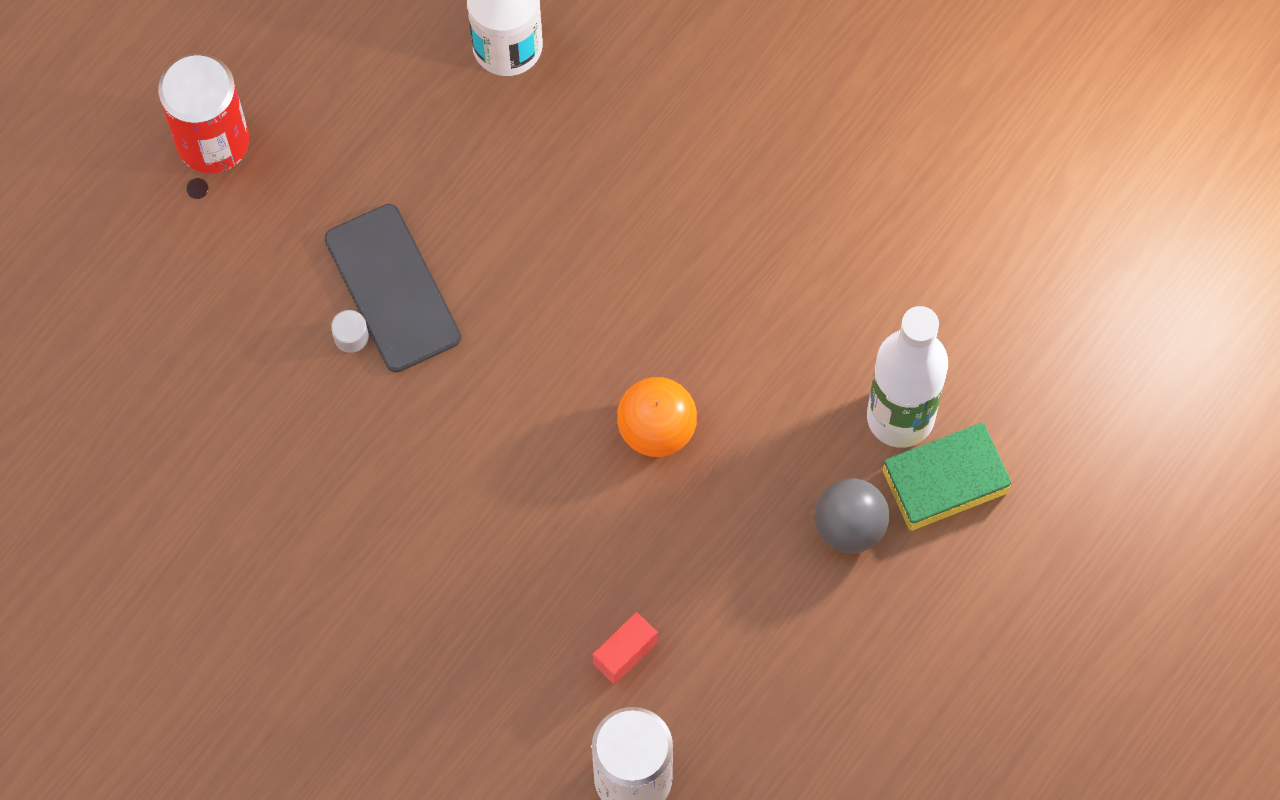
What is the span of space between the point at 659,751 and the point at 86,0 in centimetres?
91.0

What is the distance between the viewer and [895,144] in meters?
3.028

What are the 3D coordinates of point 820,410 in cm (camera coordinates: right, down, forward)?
(15.9, 0.9, 294.5)

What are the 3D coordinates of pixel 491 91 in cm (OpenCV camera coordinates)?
(-13.5, -28.0, 304.7)

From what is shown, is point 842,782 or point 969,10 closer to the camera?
point 842,782

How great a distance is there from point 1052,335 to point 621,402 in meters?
0.391

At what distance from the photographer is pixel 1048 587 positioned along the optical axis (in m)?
2.891

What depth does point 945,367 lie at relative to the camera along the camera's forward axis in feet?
9.205

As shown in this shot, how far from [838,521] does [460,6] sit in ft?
2.014

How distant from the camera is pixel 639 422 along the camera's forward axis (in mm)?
2881

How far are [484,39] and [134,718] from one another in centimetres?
67.4

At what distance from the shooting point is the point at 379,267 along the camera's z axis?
2.983 meters

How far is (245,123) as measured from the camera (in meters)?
3.002

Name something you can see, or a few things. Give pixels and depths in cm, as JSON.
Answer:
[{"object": "block", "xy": [625, 648], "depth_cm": 283.9}, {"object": "cylinder", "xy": [349, 331], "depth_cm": 294.2}]

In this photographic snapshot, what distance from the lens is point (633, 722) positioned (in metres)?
2.729

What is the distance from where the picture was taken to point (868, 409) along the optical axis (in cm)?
292.2

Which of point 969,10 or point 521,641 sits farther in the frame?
point 969,10
